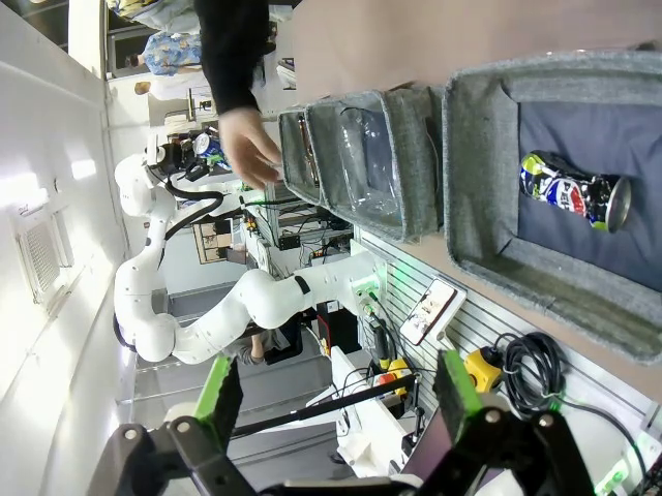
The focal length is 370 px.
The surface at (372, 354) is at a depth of 47 inches.
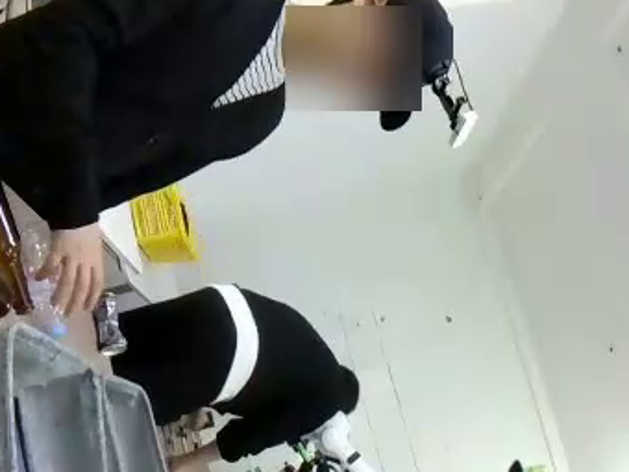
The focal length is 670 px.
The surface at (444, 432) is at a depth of 143 inches.
